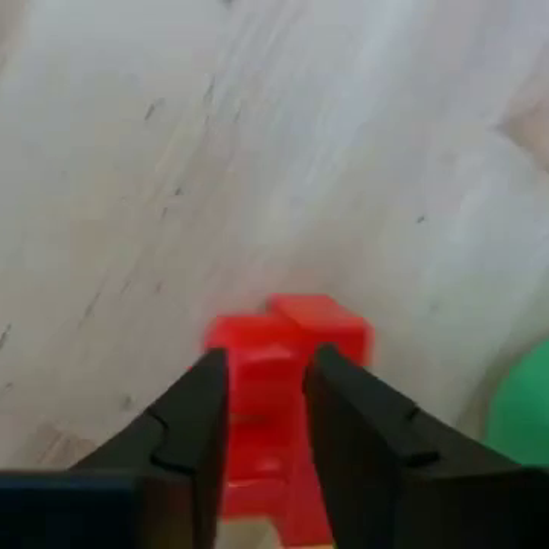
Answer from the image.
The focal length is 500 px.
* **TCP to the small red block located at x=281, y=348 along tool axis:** 0.6 centimeters.
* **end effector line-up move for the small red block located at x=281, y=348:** Right 0.4 centimeters / up 0.1 centimeters.
